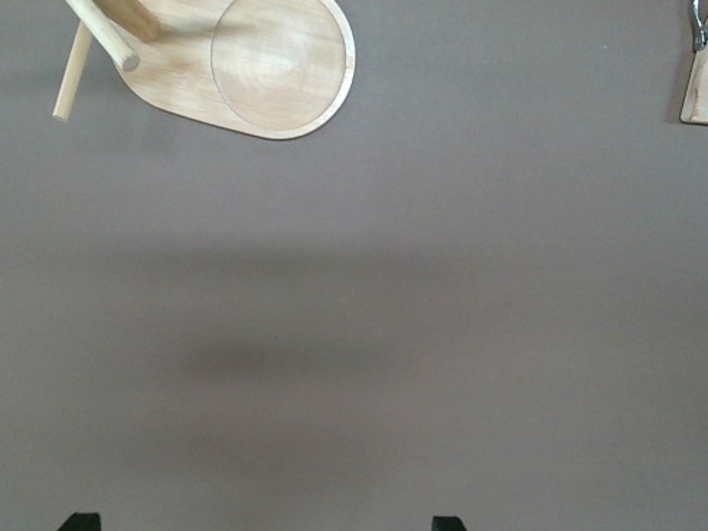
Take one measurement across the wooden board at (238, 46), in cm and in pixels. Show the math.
Real size ≈ 17.0 cm
Opposite edges: (162, 28), (353, 74)
Size in pixels = √((353 - 162)² + (74 - 28)²) = 196 px
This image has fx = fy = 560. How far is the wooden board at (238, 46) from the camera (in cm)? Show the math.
Distance from the camera = focal length × real size / size in pixels = 560 × 17.0 / 196 = 48.6 cm
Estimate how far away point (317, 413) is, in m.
0.60
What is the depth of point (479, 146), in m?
0.52
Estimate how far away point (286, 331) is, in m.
0.57
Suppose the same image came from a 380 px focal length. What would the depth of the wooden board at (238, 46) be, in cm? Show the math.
Distance from the camera = focal length × real size / size in pixels = 380 × 17.0 / 196 = 33.0 cm
